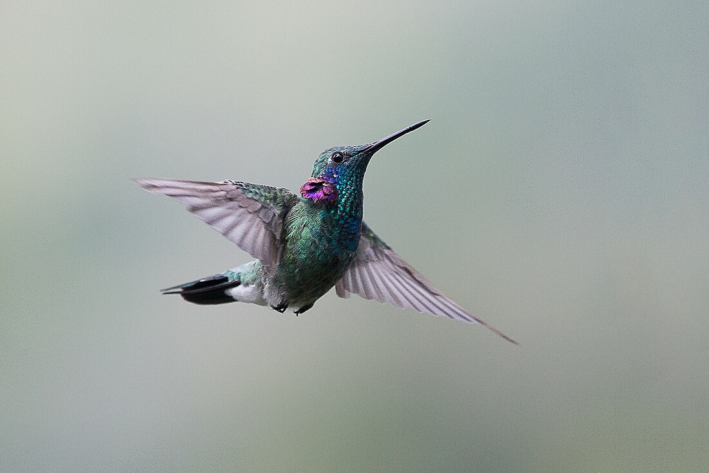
> For this image, determine the depth of the hummingbird.
The distance from the camera to the hummingbird is 0.312 m.
